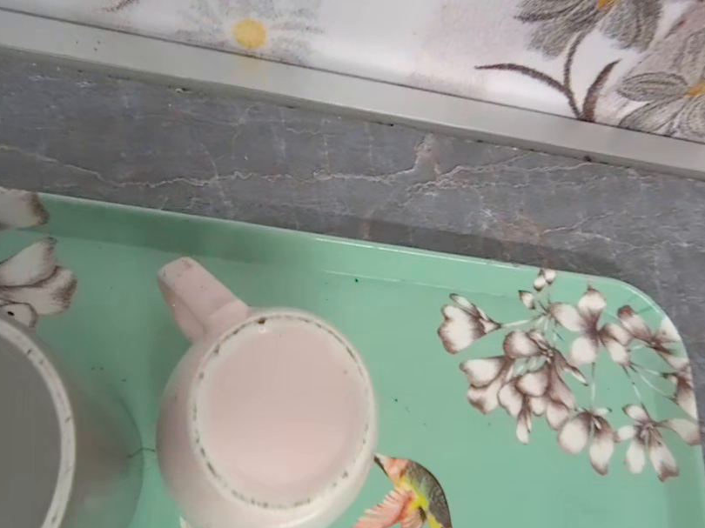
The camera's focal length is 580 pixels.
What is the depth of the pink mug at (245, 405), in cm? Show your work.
Actual size ≈ 6.2 cm
Edges: (162, 403), (378, 410)
Apparent size = √((378 − 162)² + (410 − 403)²) = 216 px
Depth = focal length × actual size / apparent size = 580 × 6.2 / 216 = 16.6 cm
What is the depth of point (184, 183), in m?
0.291
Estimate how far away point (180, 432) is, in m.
0.159
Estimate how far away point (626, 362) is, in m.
0.318
